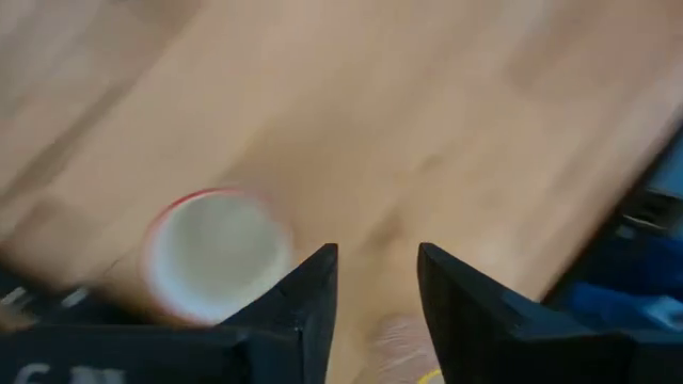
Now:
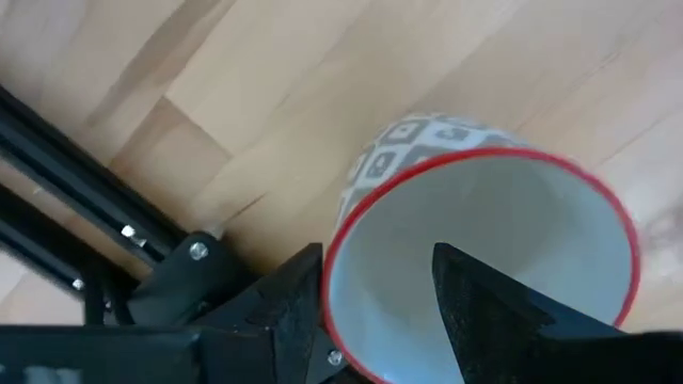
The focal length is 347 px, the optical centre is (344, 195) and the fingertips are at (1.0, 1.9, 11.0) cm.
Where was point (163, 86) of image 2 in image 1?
[47, 186]
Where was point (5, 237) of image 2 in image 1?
out of view
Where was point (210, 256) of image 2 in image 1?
[83, 302]
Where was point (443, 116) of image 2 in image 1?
[234, 191]
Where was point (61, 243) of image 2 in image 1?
out of view
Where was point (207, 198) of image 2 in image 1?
[79, 265]
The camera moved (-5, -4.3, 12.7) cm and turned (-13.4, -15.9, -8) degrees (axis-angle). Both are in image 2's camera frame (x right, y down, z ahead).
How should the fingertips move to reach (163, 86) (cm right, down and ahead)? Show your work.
Match in image 1: (47, 186)
Lens distortion: small, but the point shifts too little to triangulate reliably
Depth by eye ≈ 17.6 cm
Right of the camera = (x − centre x) × depth ÷ focal length = (163 − 344) × 17.6 ÷ 347 = -9.2 cm
Down from the camera = (y − centre y) × depth ÷ focal length = (86 − 195) × 17.6 ÷ 347 = -5.5 cm
From the fingertips = (right, down, depth) − fingertips = (-9.2, -5.5, 17.6) − (1.0, 1.9, 11.0) = (-10.2, -7.4, 6.6) cm
Would the fingertips close on that exact spot? no
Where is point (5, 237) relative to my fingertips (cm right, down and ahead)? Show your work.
Match in image 1: out of view, so can't triangulate
Depth by eye ≈ 19.2 cm
Right of the camera ≈ -19.0 cm
Down from the camera ≈ 2.4 cm
From the fingertips = (right, down, depth) − fingertips = (-19.0, 2.4, 19.2) − (1.0, 1.9, 11.0) = (-20.0, 0.5, 8.2) cm
Would the fingertips close on that exact spot? no
